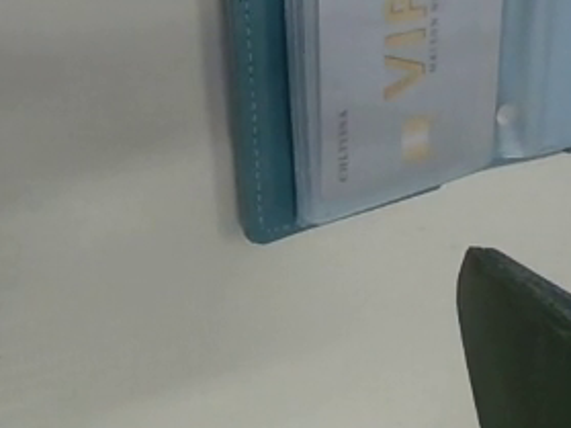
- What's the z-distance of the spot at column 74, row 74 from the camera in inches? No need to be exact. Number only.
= 7
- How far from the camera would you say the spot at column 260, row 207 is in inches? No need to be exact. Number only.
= 8
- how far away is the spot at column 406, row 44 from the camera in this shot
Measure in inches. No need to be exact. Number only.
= 8
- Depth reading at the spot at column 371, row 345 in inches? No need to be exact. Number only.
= 10
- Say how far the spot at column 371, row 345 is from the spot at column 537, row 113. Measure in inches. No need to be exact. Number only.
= 3
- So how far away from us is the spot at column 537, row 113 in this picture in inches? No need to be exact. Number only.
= 9
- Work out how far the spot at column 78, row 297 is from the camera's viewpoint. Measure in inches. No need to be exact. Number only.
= 8
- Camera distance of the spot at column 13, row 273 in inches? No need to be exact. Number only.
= 8
